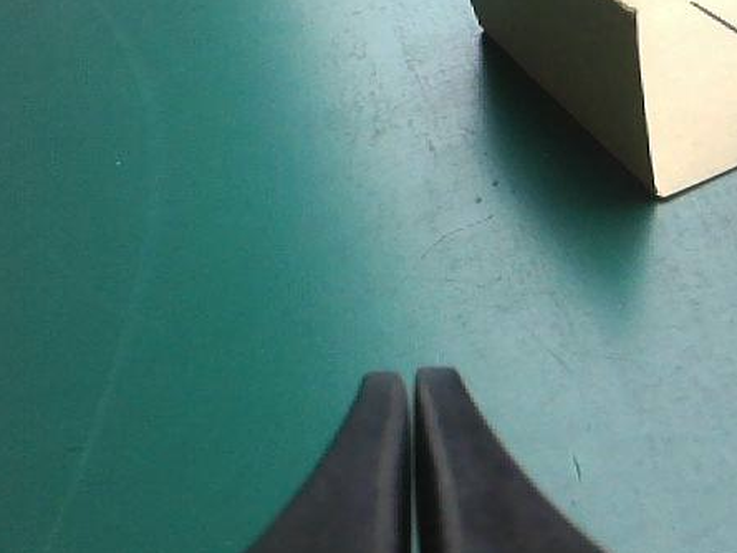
> How far is the spot at pixel column 681, row 293 from where the picture was taken? I need it in mm.
around 318 mm
> Report the depth value at the spot at pixel column 35, row 419. I need it in mm.
around 349 mm
> Order the spot at pixel column 231, row 419 and the spot at pixel column 153, row 164 by distance to the camera: which is closest?
the spot at pixel column 231, row 419
> Which is nearer to us in this shot, the spot at pixel column 308, row 211 or the spot at pixel column 717, row 212?
the spot at pixel column 717, row 212
> camera to the spot at pixel column 560, row 40 distance pls
I need it in mm.
around 364 mm
> Quick check: how far is the spot at pixel column 153, row 164 from the spot at pixel column 231, row 419? I need it in mm.
around 183 mm
> Say how far the spot at pixel column 681, row 293 is from the spot at pixel column 717, row 212. I need it in mm.
around 48 mm
> Measure how far the spot at pixel column 308, row 211 and the spot at pixel column 35, row 419 are from each other. I need it in mm.
around 148 mm
